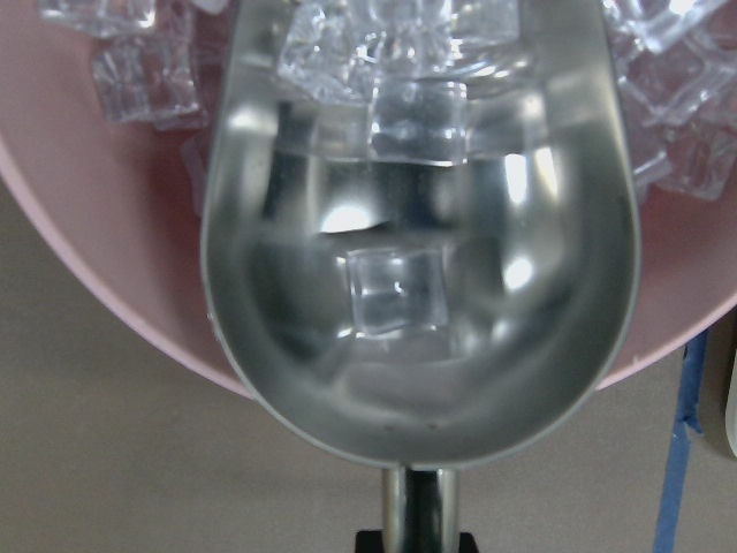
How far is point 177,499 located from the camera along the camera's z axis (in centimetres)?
21.5

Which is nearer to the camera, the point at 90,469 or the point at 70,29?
the point at 70,29

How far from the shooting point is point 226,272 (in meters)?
0.12

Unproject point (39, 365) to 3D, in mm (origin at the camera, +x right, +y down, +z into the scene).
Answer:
(-126, 35, 203)

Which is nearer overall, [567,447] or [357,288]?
[357,288]

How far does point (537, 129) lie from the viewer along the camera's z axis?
0.418 ft

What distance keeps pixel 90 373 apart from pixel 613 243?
18.9cm

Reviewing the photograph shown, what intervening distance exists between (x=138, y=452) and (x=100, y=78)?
0.14m

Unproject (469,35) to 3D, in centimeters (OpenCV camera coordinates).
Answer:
(2.3, -5.6, 12.5)

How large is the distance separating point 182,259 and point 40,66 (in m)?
0.06

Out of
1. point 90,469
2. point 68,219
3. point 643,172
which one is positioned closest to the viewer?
point 68,219

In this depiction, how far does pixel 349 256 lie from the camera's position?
4.88 inches

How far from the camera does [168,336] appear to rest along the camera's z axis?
12.2 centimetres

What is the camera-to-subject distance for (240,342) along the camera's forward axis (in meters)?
0.11

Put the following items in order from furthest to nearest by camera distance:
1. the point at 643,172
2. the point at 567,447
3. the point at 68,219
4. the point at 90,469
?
the point at 567,447 > the point at 90,469 > the point at 643,172 > the point at 68,219

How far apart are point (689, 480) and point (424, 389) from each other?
192 millimetres

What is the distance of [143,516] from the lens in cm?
21.5

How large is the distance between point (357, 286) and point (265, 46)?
0.193 feet

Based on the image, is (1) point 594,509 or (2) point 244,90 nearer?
(2) point 244,90

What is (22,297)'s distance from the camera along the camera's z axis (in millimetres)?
199

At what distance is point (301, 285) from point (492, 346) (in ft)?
0.15

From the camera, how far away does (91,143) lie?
0.13m

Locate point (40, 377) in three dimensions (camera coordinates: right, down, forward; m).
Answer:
(-0.126, 0.039, 0.203)
